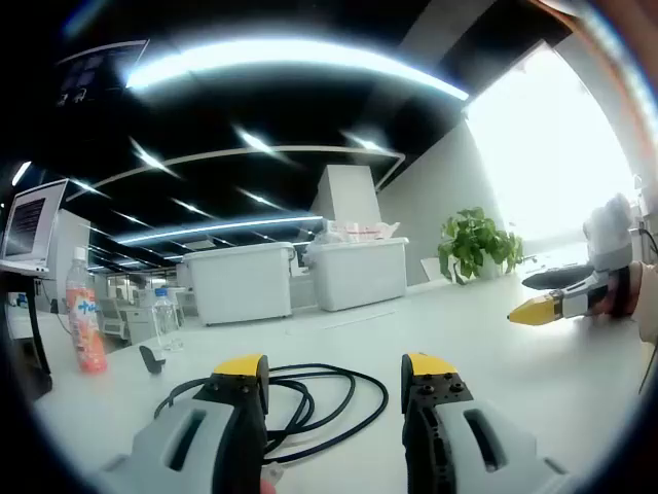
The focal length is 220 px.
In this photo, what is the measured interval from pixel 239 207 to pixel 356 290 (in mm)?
4255

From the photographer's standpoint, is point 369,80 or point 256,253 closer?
point 256,253

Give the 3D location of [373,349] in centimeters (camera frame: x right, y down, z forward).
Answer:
(5.7, 14.9, 30.4)

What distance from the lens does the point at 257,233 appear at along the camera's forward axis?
506.4 centimetres

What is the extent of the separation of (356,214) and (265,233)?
2.78 metres

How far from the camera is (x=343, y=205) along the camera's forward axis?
3.19m

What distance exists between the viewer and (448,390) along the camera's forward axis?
6.4 cm

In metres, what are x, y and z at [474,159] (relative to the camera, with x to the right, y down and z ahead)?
(1.722, -1.150, 2.132)

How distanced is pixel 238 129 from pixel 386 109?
2.03 metres

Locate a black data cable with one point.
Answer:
(307, 407)

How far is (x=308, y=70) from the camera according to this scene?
1772mm

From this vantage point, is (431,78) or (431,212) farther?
(431,212)

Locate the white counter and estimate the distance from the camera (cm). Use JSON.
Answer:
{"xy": [452, 330], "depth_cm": 29.6}

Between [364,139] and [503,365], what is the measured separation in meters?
3.44

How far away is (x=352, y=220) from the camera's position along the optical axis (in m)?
3.18

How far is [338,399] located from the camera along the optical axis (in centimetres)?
17.0

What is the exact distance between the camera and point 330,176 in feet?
10.56

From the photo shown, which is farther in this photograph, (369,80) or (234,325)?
(369,80)

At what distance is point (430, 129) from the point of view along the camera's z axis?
2.73 m
